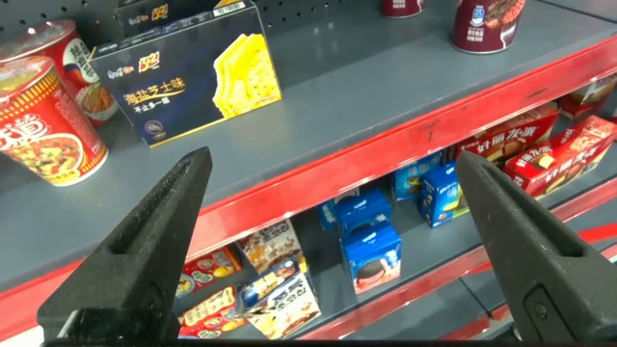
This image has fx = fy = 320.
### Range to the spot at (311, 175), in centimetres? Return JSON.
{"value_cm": 29.5}

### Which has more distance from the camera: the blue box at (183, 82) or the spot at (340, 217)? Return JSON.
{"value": "spot at (340, 217)"}

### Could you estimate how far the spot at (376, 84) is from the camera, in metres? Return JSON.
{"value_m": 0.358}

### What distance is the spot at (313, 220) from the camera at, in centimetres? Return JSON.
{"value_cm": 73.2}

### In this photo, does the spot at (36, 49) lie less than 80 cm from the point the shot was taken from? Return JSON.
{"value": true}

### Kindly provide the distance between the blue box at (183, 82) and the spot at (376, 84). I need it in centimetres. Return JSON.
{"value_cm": 20.6}

